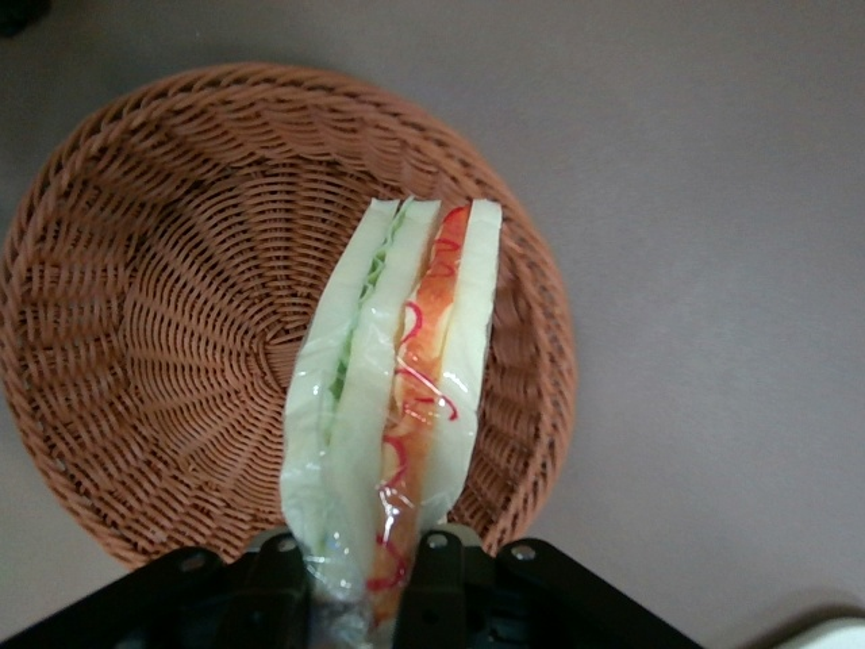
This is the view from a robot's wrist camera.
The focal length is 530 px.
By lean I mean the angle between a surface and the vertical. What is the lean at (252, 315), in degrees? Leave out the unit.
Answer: 82
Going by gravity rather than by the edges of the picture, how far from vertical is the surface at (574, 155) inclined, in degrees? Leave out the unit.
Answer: 90
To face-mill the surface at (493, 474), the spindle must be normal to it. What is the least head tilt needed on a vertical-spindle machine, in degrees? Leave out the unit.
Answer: 57
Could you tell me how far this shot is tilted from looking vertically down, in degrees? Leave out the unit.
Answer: 14
